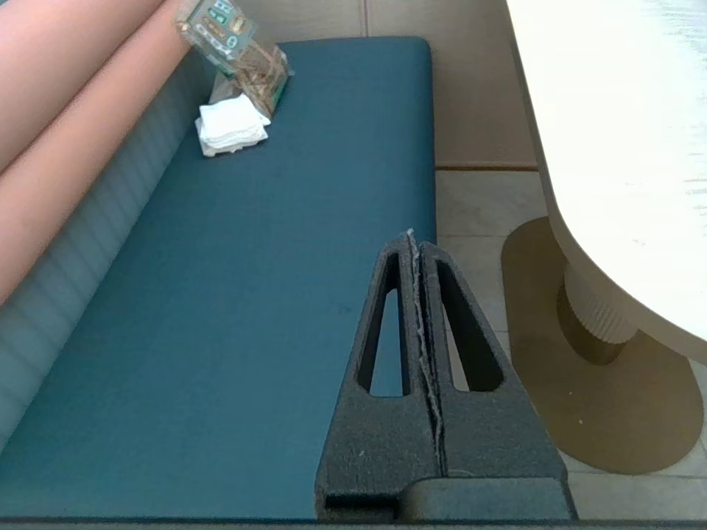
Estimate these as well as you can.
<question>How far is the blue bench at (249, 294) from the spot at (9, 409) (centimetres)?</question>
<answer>34.7 centimetres</answer>
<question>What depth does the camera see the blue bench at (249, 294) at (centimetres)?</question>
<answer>73.9 centimetres</answer>
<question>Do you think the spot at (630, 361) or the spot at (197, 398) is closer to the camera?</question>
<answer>The spot at (197, 398)</answer>
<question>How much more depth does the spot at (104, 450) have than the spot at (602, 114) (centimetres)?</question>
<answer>14.9 centimetres</answer>
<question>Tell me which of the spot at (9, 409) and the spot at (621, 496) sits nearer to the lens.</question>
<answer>The spot at (9, 409)</answer>
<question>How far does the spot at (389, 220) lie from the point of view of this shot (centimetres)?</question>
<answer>82.4 centimetres</answer>
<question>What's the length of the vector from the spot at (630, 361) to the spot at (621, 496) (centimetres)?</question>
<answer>31.1 centimetres</answer>
